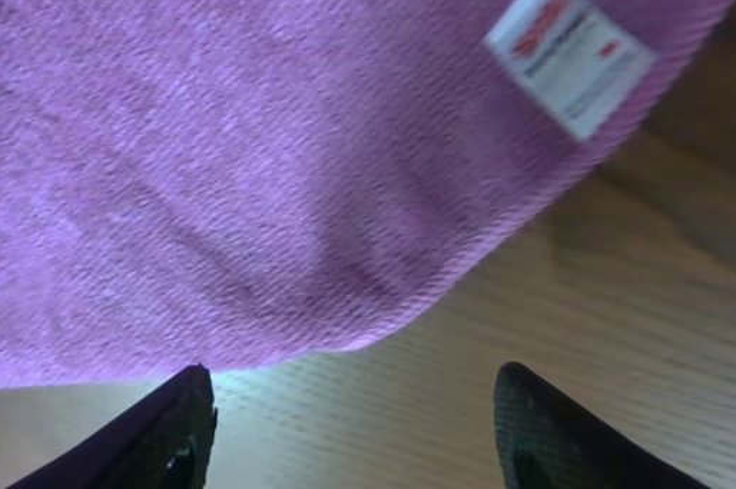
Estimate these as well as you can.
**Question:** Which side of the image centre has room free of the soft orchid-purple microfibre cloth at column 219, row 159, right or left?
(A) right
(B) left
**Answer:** (A)

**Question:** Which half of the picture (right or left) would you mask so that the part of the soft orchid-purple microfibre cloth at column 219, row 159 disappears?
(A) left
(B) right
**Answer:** (A)

